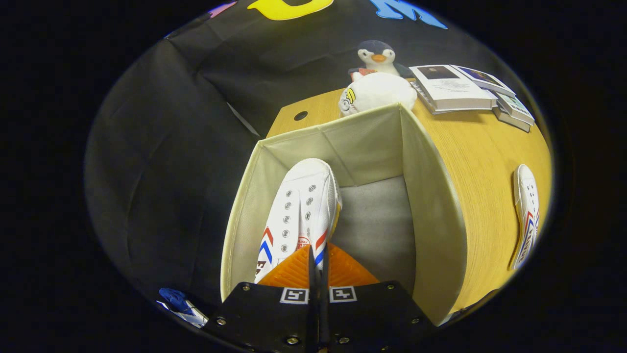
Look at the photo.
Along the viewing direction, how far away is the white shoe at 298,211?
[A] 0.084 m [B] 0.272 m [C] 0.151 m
C
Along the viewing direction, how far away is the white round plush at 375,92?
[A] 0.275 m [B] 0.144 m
A
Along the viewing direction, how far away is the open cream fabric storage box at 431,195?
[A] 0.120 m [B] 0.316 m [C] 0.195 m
A
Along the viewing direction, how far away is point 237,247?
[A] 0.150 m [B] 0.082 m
A
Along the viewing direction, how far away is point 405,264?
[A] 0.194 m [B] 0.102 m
A
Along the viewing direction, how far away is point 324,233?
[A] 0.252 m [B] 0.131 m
B
